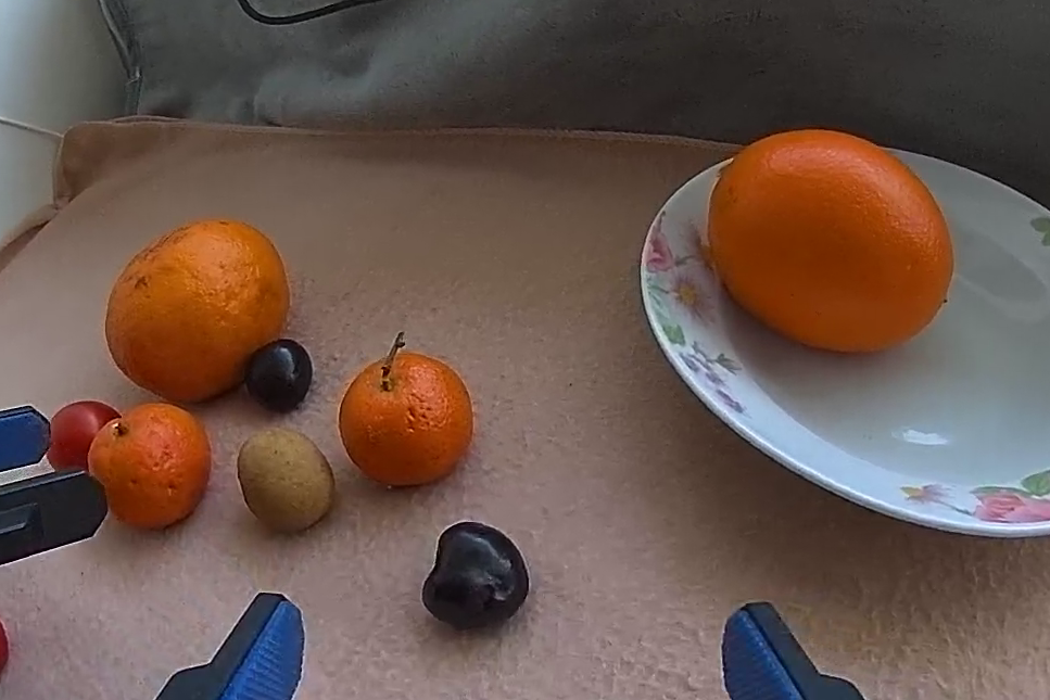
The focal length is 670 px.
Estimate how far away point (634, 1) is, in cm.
21.2
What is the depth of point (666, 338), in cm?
16.8
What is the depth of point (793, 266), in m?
0.166
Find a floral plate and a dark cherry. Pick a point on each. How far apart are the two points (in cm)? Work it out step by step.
Floral plate: pixel (1047, 443), depth ≈ 14.5 cm
Dark cherry: pixel (477, 575), depth ≈ 14.8 cm
Gap in the image plane ≈ 16.3 cm
Depth gap = 14.8 − 14.5 = 0.3 cm
Straight-line distance = √(gap in the image plane² + depth gap²) = √(16.3² + 0.3²) = 16.3 cm
